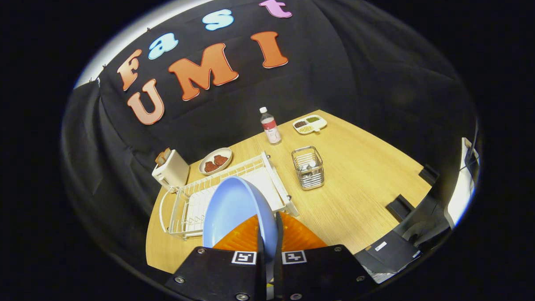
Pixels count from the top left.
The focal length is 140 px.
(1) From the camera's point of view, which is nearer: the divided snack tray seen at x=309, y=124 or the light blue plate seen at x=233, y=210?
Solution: the light blue plate
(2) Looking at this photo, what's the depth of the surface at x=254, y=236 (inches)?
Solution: 3.5 in
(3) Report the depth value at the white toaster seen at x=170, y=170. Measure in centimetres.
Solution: 54.0 cm
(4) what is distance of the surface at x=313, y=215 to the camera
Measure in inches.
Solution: 11.7 in
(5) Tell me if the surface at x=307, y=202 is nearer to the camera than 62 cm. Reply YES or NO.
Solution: YES
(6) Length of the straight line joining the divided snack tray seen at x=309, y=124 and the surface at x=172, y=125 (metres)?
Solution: 0.788 m
